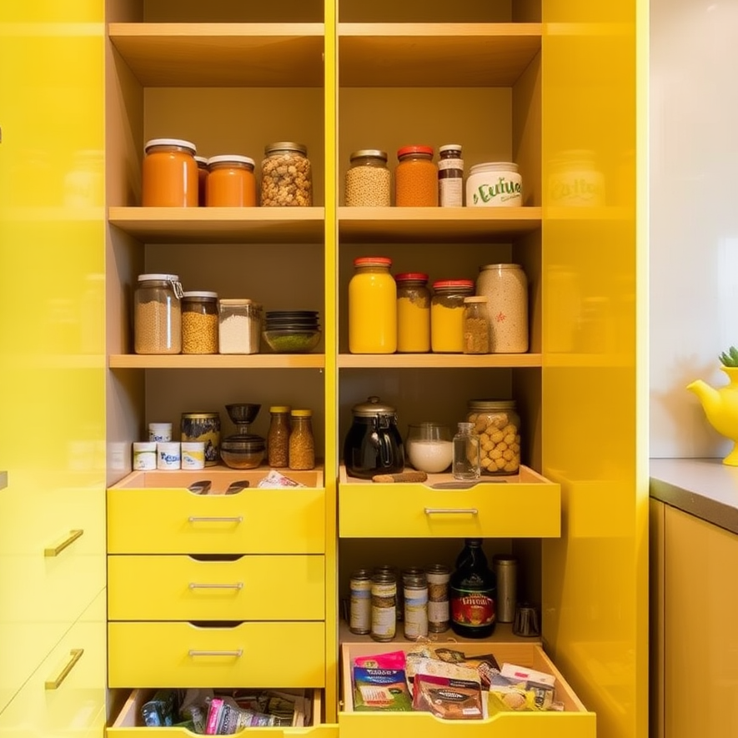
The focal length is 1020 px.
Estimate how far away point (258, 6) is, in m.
2.480
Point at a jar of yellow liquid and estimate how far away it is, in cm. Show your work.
Location: (371, 307)
Endpoints: (371, 351), (373, 258)
Size in pixels = sqrt((373 - 371)^2 + (351 - 258)^2) = 93 px
Actual size: about 20.3 cm
Depth = focal length * actual size / size in pixels = 1020 * 20.3 / 93 = 222.6 cm
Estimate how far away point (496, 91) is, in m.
2.495
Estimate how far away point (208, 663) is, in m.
2.116
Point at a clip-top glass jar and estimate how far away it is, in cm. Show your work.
Location: (158, 314)
Endpoints: (158, 274), (158, 353)
Size in pixels = 353 - 274 = 79 px
Actual size: about 17.0 cm
Depth = focal length * actual size / size in pixels = 1020 * 17.0 / 79 = 219.5 cm
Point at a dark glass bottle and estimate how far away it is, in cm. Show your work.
Location: (473, 592)
Endpoints: (471, 538), (474, 637)
Size in pixels = sqrt((474 - 471)^2 + (637 - 538)^2) = 99 px
Actual size: about 22.4 cm
Depth = focal length * actual size / size in pixels = 1020 * 22.4 / 99 = 230.8 cm
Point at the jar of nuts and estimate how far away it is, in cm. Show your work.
Location: (496, 436)
Endpoints: (490, 399), (504, 477)
Size in pixels = sqrt((504 - 490)^2 + (477 - 399)^2) = 79 px
Actual size: about 17.6 cm
Depth = focal length * actual size / size in pixels = 1020 * 17.6 / 79 = 227.2 cm
